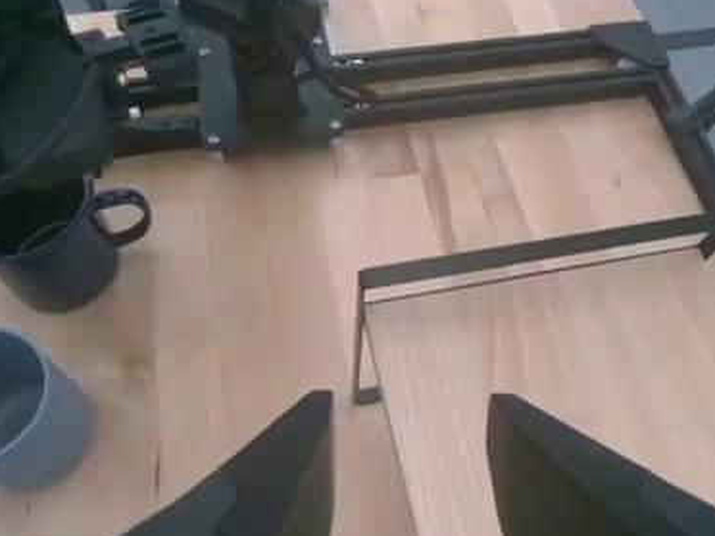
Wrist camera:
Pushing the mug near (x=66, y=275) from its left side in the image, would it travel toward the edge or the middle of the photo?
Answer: the middle
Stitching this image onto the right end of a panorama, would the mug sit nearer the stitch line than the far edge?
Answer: yes
